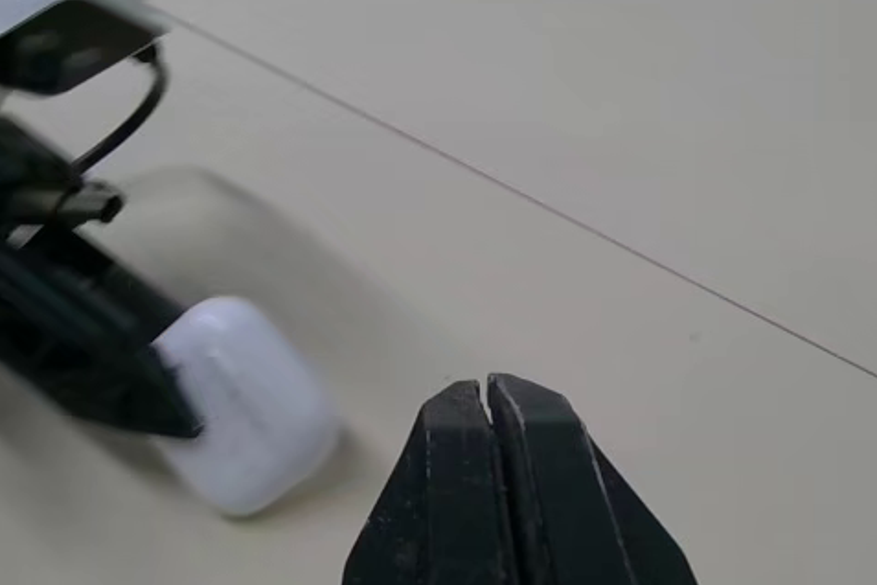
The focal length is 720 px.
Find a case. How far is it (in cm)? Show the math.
Position in the image: (245, 407)
Opposite edges: (169, 326), (295, 487)
Span in the image = sqrt((295 - 169)^2 + (487 - 326)^2) = 204 px
Real span ≈ 5.4 cm
Depth = focal length * real span / span in the image = 720 * 5.4 / 204 = 19.1 cm
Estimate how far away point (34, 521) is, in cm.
19.8
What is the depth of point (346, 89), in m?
0.376
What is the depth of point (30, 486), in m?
0.205
